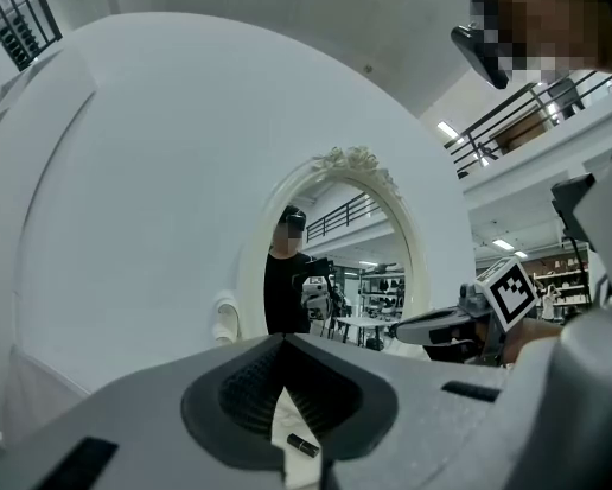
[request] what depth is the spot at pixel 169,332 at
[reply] 27.9 centimetres.
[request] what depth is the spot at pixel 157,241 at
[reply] 29.7 centimetres.
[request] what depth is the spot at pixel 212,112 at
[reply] 39.6 centimetres.
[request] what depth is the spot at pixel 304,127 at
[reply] 49.1 centimetres.
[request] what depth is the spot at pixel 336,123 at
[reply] 54.4 centimetres.
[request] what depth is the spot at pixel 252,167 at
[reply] 40.4 centimetres.
